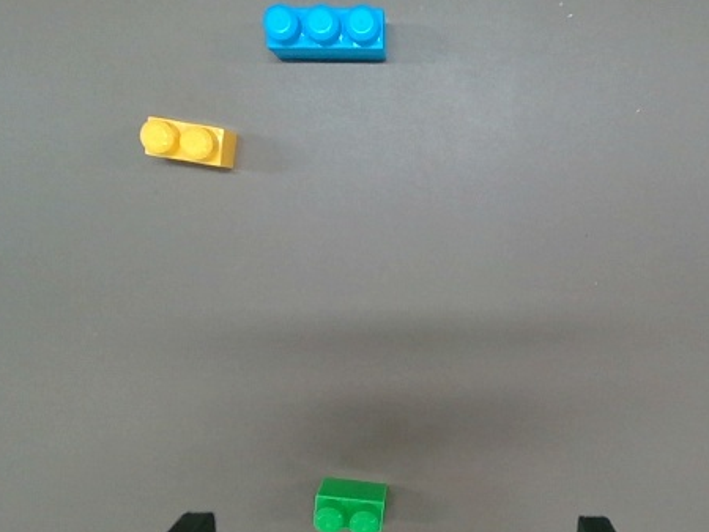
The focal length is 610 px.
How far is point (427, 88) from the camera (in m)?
0.531
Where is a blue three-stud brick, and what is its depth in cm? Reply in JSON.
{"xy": [325, 29], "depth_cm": 46.9}
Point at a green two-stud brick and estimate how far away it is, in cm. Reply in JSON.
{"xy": [352, 507], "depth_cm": 56.0}
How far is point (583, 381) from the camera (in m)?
0.577
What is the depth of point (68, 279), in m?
0.551
